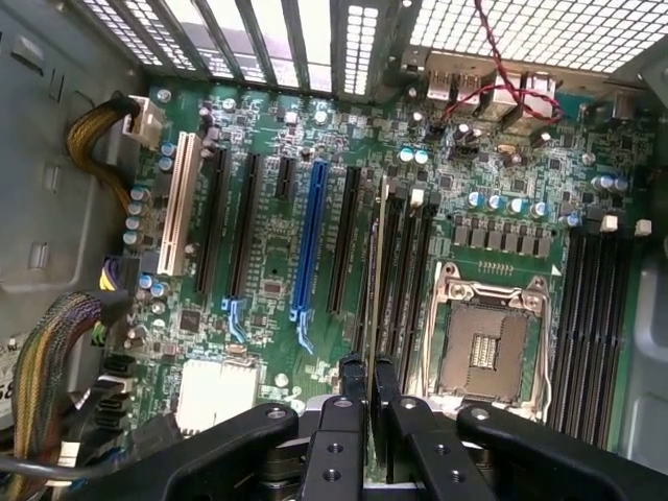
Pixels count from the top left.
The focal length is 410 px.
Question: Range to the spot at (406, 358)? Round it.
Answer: 25 cm

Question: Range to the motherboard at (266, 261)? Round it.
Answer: 26 cm

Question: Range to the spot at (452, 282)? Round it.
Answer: 25 cm

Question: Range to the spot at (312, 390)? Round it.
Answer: 25 cm

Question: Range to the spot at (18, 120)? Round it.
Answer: 17 cm

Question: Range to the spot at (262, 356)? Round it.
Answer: 25 cm

